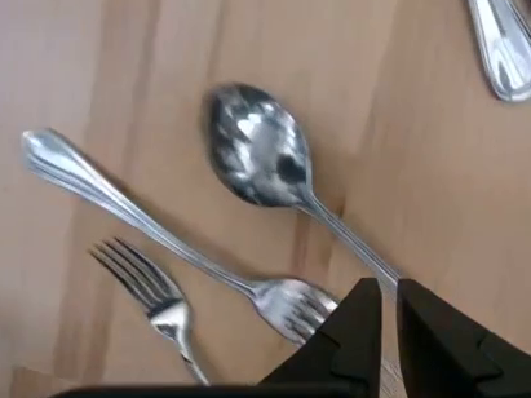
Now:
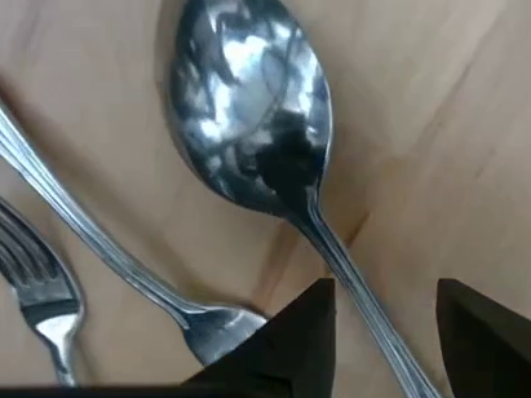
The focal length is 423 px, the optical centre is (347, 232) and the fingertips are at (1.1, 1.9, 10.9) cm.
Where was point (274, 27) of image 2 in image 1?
[263, 106]
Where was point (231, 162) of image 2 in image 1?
[258, 187]
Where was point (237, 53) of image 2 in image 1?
[246, 126]
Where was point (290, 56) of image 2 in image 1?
[276, 118]
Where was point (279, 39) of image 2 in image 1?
[268, 111]
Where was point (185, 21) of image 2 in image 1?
[215, 115]
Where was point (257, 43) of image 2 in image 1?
[256, 117]
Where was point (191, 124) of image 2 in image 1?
[233, 169]
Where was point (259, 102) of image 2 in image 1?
[265, 148]
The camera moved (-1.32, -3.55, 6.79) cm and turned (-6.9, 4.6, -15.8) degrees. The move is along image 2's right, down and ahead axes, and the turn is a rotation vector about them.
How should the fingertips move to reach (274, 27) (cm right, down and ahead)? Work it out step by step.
Same point in image 1: (263, 106)
Lens distortion: small
Without the rotation = (263, 106) rotated by (6.9, -4.6, 15.8) degrees = (270, 22)
Shift in y = 22 - 27 = -5 px, too small to triangulate
Depth ≈ 9.7 cm
Right of the camera = (x - centre x) × depth / focal length = (274 - 347) × 9.7 / 423 = -1.7 cm
Down from the camera = (y - centre y) × depth / focal length = (27 - 232) × 9.7 / 423 = -4.7 cm
Offset = (right, down, depth) - fingertips = (-1.7, -4.7, 9.7) - (1.1, 1.9, 10.9) = (-2.8, -6.6, -1.2) cm
Is that point where the fingertips would close? no
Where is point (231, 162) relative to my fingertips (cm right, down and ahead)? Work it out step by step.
Same point in image 1: (258, 187)
Lens distortion: small
Without the rotation = (258, 187) rotated by (6.9, -4.6, 15.8) degrees = (243, 105)
Shift in y = 105 - 162 = -57 px
Pixels from centre = 105 - 232 = -127 px
Depth = (focal length × move down - pixels from centre × move ahead) / shift = (423 × (-3.55) - (-127) × 6.79) / (-57) = (-1501.65 - (-862.33)) / (-57) = -639.32 / (-57) = 11.2 cm
Right of the camera = (x - centre x) × depth / focal length = (231 - 347) × 11.2 / 423 = -3.1 cm
Down from the camera = (y - centre y) × depth / focal length = (162 - 232) × 11.2 / 423 = -1.9 cm
Offset = (right, down, depth) - fingertips = (-3.1, -1.9, 11.2) - (1.1, 1.9, 10.9) = (-4.2, -3.8, 0.3) cm
Is that point where the fingertips would close? no
